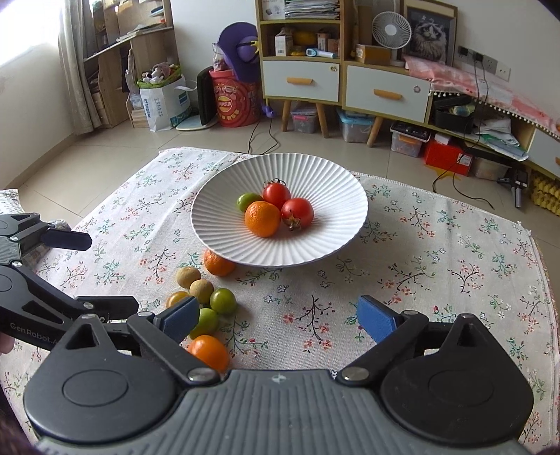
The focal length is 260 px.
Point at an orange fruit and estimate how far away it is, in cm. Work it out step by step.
Position in the image: (261, 215)
Endpoints: (245, 211), (278, 226)
Size in the image = √((278 − 245)² + (226 − 211)²) = 36 px
Physical size ≈ 4.1 cm
Distance = focal length × physical size ÷ size in the image = 260 × 4.1 ÷ 36 = 29.6 cm
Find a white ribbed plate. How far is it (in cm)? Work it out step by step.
Position in the image: (337, 198)
Endpoints: (191, 210), (367, 210)
Size in the image = 367 − 191 = 176 px
Physical size ≈ 20.5 cm
Distance = focal length × physical size ÷ size in the image = 260 × 20.5 ÷ 176 = 30.3 cm
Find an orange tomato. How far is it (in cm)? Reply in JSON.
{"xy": [207, 348], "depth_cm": 20.0}
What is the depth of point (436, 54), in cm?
83.1
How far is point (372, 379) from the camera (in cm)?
5.4
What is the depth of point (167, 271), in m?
0.293
